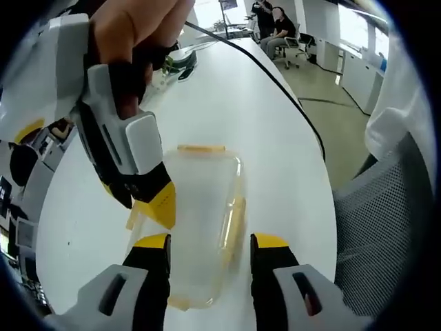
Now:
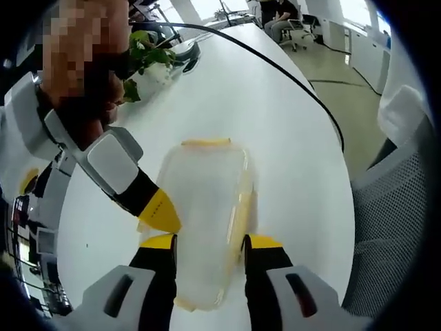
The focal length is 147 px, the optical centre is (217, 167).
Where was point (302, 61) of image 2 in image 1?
[294, 78]
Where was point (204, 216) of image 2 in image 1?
[197, 218]
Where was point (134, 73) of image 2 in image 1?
hidden
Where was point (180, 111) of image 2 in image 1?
[175, 117]
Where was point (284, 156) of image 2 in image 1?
[274, 166]
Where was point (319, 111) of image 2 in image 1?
[307, 127]
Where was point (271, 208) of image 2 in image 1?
[262, 211]
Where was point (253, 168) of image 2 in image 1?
[245, 175]
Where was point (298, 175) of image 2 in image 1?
[286, 183]
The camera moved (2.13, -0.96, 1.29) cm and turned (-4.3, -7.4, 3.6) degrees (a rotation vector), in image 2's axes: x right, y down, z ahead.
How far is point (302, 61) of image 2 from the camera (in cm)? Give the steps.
Same point in image 1: (294, 78)
Lens distortion: too large to triangulate
Estimated depth ≈ 151.3 cm
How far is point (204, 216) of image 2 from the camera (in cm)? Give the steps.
Same point in image 1: (197, 218)
Lens distortion: small
With the camera's turn undone = (197, 218) rotated by (4.3, 7.4, -3.6) degrees = (219, 206)
Shift in x = 219 - 204 = 15 px
Pixels from centre = 219 - 217 = 2 px
Depth = (focal length · move right - pixels from centre · move ahead) / shift = (147 · 2.13 - 2 · 1.29) / 15 = (313.11 - 2.58) / 15 = 310.53 / 15 = 20.7 cm
